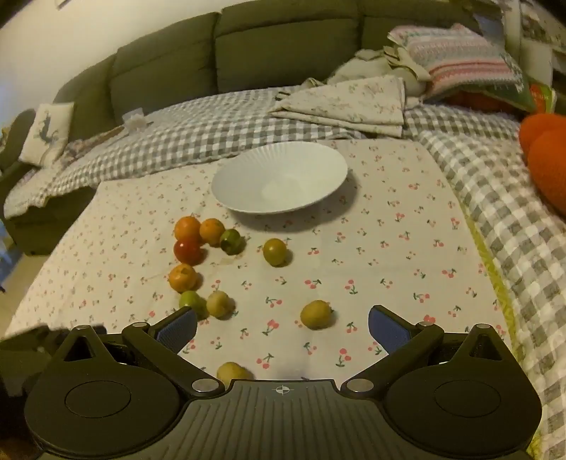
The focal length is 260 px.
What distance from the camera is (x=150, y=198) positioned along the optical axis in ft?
1.632

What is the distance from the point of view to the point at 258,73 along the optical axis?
858 millimetres

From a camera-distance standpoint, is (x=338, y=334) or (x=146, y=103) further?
(x=146, y=103)

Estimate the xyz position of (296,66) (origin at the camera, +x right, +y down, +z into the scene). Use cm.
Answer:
(4.4, -65.8, 81.6)

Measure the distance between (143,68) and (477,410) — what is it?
1400 millimetres

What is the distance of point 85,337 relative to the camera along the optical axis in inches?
2.63

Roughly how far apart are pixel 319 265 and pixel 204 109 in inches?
28.19

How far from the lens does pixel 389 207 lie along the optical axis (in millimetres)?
348

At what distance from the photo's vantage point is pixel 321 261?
11.98 inches

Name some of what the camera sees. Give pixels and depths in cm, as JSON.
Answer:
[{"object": "striped pillow", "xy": [459, 60], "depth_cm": 42.8}, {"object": "empty white plate", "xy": [279, 181], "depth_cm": 44.3}, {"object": "grey checked blanket", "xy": [198, 137], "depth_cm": 55.8}, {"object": "green sofa", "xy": [248, 52], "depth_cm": 83.0}]

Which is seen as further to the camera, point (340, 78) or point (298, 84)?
point (298, 84)

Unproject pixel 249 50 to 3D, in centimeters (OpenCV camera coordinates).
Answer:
(-13.8, -76.0, 82.5)

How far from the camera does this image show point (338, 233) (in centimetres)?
33.5

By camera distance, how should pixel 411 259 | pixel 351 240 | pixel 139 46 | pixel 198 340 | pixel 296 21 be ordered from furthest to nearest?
1. pixel 139 46
2. pixel 296 21
3. pixel 351 240
4. pixel 411 259
5. pixel 198 340

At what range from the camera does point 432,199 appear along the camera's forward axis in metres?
0.326

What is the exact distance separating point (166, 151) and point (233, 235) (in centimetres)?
38.2

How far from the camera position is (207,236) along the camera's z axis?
34.5cm

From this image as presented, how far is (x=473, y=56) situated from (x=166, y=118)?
971 millimetres
